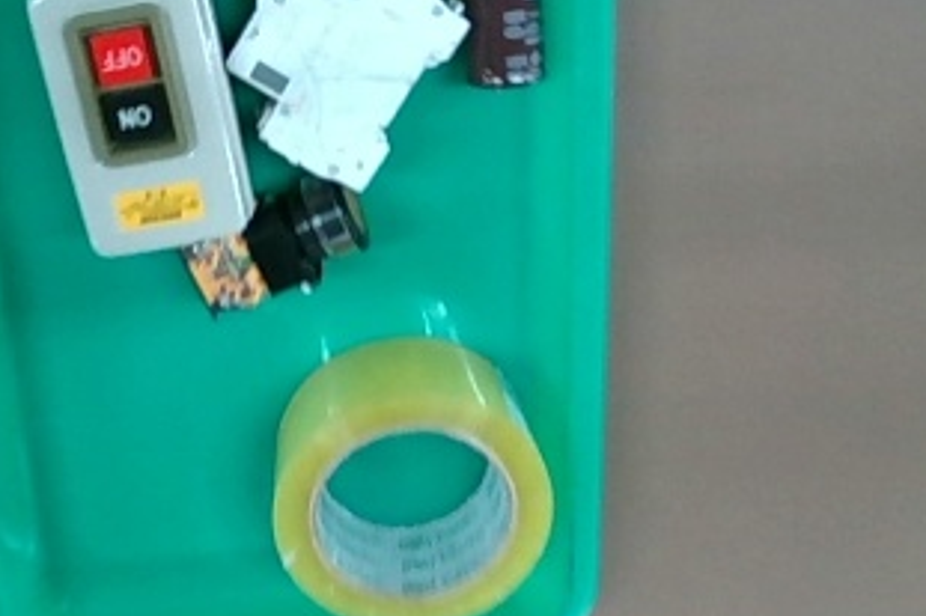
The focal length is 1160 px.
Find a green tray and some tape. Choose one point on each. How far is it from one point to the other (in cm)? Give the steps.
Green tray: pixel (105, 415), depth ~ 48.4 cm
Tape: pixel (451, 569), depth ~ 47.9 cm
Gap in the image plane ~ 15.8 cm
Depth gap = 48.4 - 47.9 = 0.5 cm
Straight-line distance = sqrt(gap in the image plane**2 + depth gap**2) = sqrt(15.8**2 + 0.5**2) = 15.8 cm
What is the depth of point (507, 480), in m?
0.46
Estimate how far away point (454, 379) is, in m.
0.46
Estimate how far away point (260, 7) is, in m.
0.40
